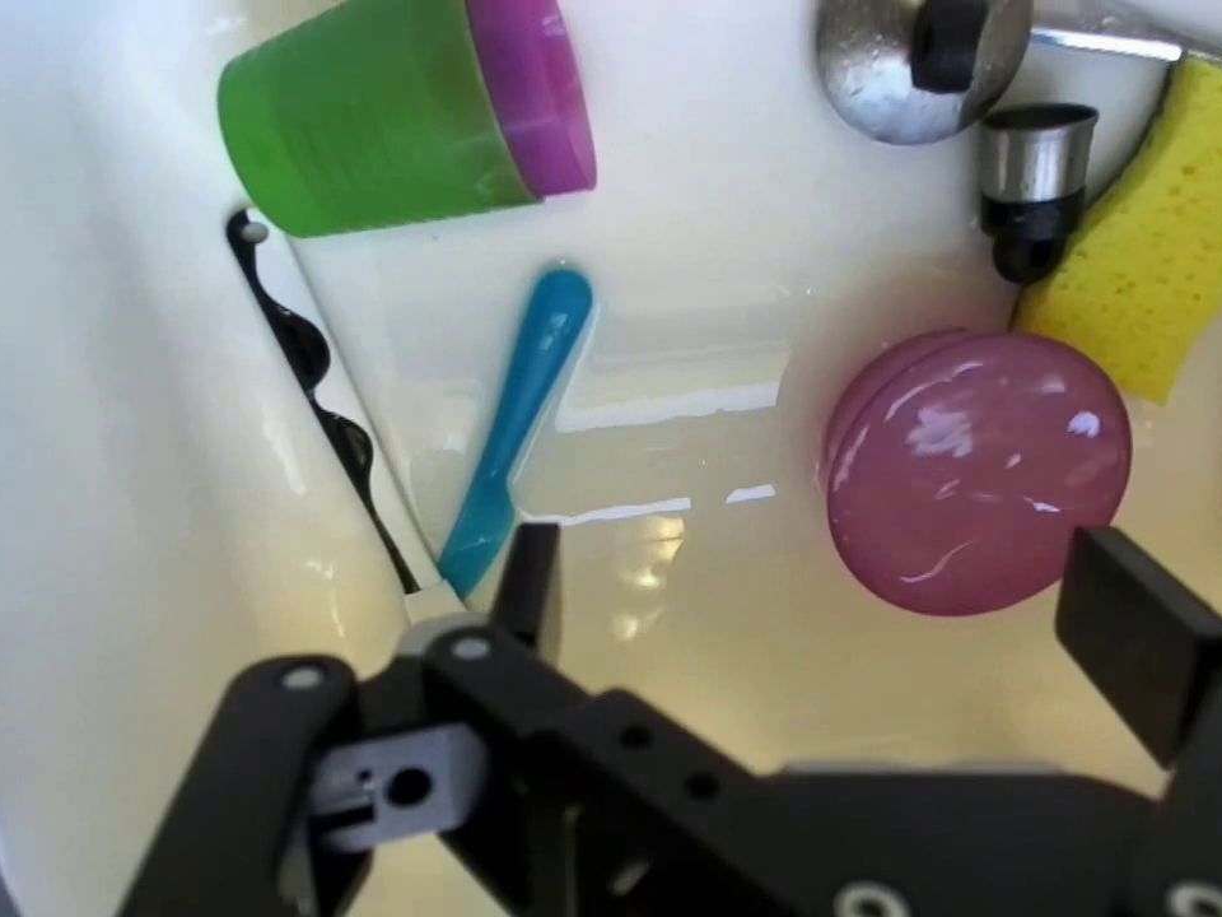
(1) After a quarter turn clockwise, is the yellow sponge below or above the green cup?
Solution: Below
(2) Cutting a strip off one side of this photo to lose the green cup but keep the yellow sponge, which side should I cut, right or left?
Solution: Left
